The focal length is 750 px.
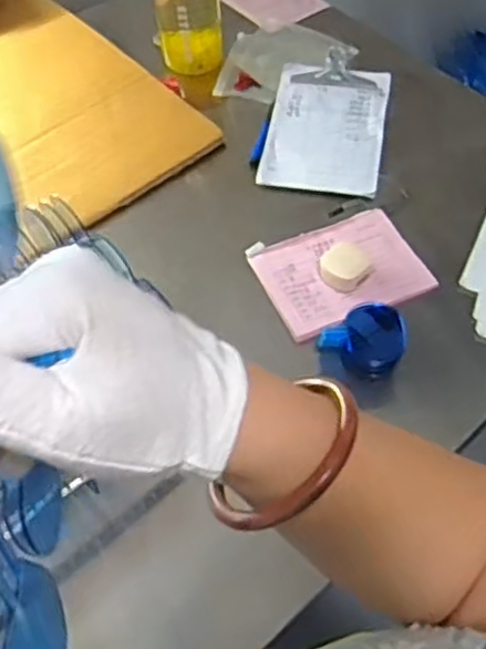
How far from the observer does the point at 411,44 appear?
66.41 inches

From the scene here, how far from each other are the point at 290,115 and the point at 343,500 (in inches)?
28.34

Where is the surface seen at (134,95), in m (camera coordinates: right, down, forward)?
(-0.137, -0.295, 0.961)

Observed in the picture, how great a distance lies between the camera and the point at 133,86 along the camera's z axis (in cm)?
96.9

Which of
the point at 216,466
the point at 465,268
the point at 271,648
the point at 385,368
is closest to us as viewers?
the point at 216,466

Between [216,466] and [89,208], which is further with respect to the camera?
[89,208]

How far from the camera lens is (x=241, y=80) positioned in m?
1.027

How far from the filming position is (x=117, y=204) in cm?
88.8

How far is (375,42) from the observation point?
1.062 m

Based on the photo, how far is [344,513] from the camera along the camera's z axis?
333 millimetres

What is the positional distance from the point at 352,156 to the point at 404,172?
68mm

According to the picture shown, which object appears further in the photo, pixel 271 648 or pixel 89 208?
pixel 89 208

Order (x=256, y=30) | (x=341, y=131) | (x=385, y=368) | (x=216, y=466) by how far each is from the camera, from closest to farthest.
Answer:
(x=216, y=466) → (x=385, y=368) → (x=341, y=131) → (x=256, y=30)

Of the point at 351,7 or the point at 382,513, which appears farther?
the point at 351,7

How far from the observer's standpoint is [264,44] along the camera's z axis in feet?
3.483

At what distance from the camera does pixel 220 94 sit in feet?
3.305

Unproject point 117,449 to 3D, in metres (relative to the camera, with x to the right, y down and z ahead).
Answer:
(-0.040, 0.040, 0.253)

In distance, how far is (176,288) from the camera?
85.8 centimetres

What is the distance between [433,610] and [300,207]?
60.5 centimetres

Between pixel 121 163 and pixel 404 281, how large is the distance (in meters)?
0.370

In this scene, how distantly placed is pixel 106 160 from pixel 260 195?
18.8 centimetres

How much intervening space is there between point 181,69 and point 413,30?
87.3 cm

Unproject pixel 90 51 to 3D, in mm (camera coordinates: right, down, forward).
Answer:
(-209, -380, 1042)
